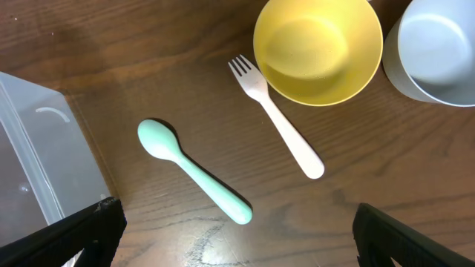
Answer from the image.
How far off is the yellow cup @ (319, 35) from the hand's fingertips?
The gap between the jaw tips and the yellow cup @ (319, 35) is about 9.4 in.
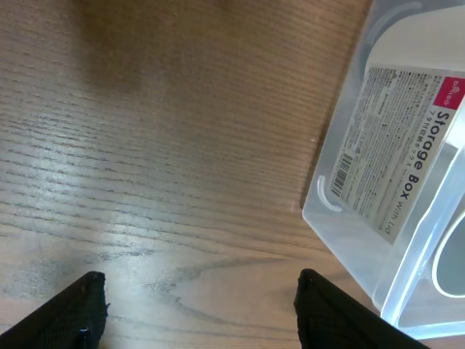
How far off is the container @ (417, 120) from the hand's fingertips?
The gap between the jaw tips and the container @ (417, 120) is about 5.1 in.
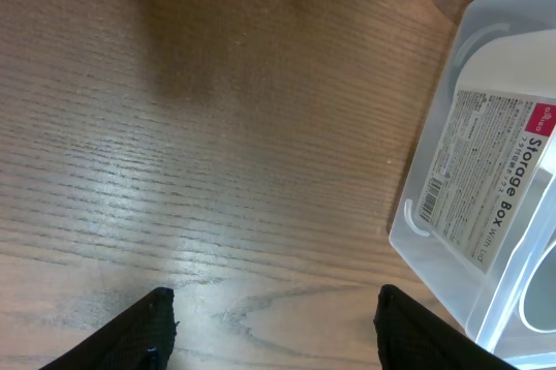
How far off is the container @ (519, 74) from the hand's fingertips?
The gap between the jaw tips and the container @ (519, 74) is about 5.8 in.
